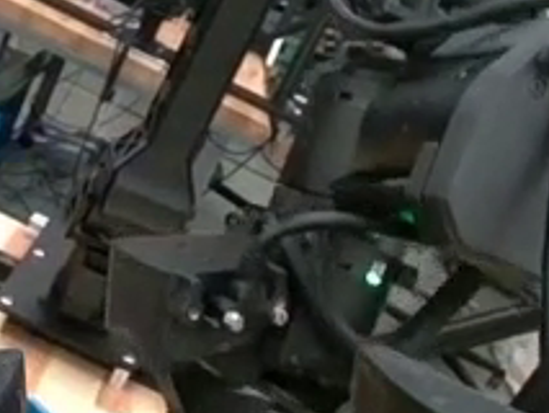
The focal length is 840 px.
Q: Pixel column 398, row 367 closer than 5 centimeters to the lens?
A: no
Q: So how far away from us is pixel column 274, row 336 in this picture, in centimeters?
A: 30.0 centimeters
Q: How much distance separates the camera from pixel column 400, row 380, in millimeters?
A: 98 millimeters
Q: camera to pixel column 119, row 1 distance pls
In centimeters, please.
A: 203.3 centimeters
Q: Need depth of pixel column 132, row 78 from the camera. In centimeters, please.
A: 184.5 centimeters
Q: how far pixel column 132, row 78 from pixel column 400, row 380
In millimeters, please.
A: 1803 millimeters
